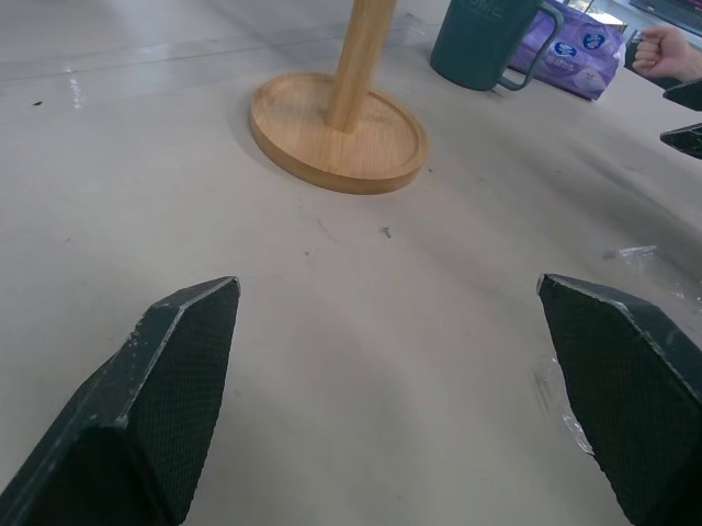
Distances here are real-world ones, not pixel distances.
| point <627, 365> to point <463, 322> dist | 14 cm |
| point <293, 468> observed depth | 13 cm |
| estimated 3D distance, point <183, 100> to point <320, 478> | 24 cm |
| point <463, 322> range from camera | 20 cm |
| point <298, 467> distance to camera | 13 cm |
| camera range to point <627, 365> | 7 cm |
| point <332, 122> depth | 27 cm |
